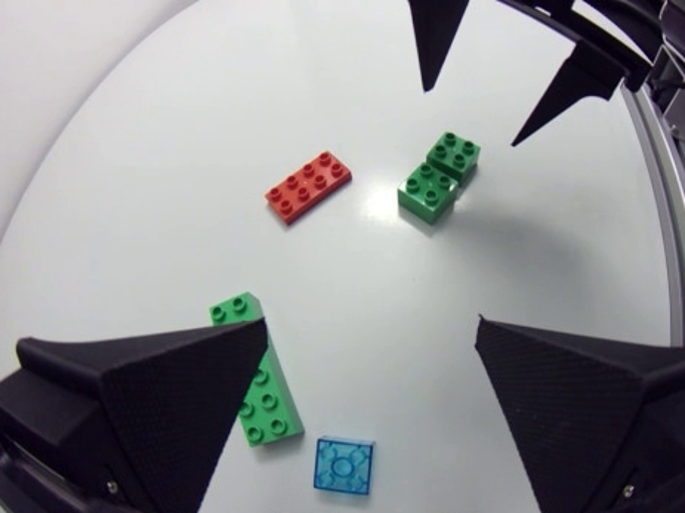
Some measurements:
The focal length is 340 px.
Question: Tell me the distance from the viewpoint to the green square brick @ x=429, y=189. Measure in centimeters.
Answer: Estimated at 22.3 centimeters.

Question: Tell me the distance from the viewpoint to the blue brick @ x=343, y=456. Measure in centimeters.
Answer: Estimated at 15.6 centimeters.

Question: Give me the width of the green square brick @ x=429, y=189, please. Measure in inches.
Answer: Roughly 1.3 inches.

